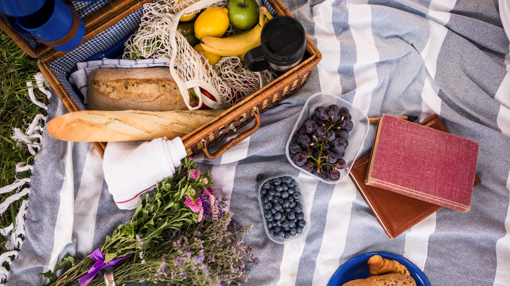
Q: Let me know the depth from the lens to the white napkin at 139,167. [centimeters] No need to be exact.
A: 70 centimeters
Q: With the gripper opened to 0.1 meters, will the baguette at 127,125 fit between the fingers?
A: yes
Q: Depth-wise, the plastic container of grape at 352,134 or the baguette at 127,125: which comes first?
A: the baguette
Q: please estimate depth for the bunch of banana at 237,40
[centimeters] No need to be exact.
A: 81 centimeters
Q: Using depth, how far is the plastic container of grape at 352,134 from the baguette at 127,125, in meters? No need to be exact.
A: 0.48 meters
